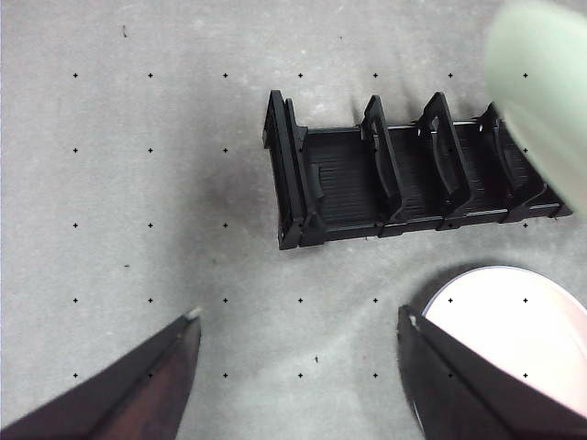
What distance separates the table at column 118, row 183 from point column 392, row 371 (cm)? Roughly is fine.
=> I'd say 30 cm.
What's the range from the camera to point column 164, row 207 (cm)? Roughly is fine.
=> The camera is 39 cm from point column 164, row 207.
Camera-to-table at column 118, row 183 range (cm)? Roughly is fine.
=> Estimated at 39 cm.
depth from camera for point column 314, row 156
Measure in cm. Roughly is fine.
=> It's about 42 cm away.
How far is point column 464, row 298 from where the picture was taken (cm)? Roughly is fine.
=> Approximately 39 cm.
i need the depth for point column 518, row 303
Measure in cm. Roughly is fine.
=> 41 cm, roughly.
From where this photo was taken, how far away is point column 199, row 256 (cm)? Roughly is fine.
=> Approximately 38 cm.
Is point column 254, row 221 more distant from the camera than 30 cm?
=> Yep
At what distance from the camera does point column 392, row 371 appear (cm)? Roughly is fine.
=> That's 37 cm.
